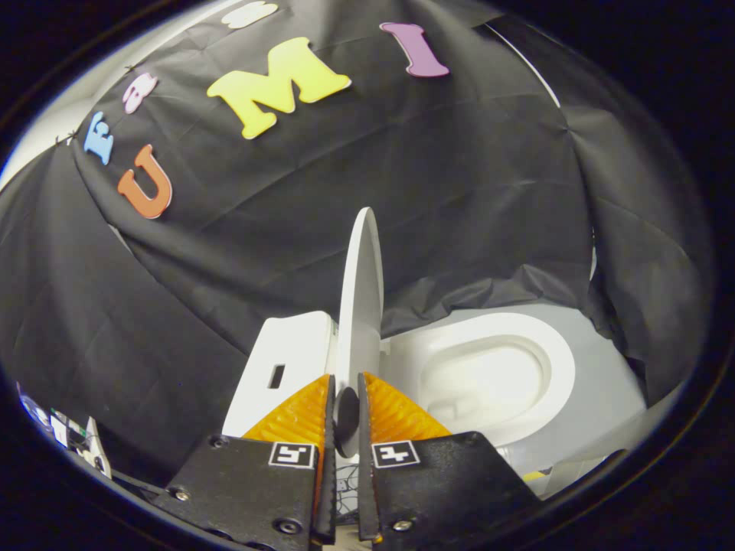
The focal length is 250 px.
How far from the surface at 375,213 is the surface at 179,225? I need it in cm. 85.9
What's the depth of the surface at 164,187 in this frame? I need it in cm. 70.8
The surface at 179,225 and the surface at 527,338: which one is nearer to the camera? surface at 527,338
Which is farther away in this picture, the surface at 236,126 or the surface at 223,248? surface at 223,248
